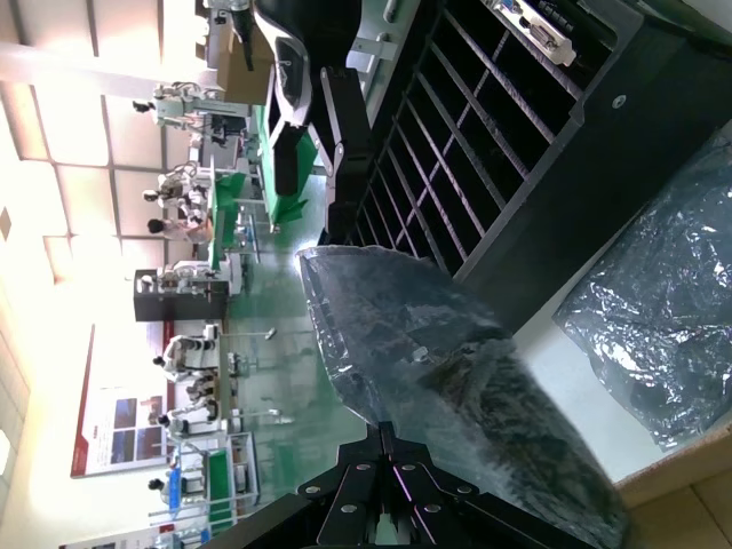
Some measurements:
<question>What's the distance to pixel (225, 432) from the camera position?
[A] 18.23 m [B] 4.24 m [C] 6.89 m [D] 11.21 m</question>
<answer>[C]</answer>
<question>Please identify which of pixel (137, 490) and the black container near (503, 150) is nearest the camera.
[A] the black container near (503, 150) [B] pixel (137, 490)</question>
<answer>[A]</answer>
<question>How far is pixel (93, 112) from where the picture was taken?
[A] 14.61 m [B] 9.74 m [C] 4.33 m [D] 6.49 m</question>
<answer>[D]</answer>
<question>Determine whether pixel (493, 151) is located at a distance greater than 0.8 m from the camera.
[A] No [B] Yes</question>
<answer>[A]</answer>
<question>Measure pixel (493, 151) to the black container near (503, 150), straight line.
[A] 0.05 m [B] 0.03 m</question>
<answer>[A]</answer>
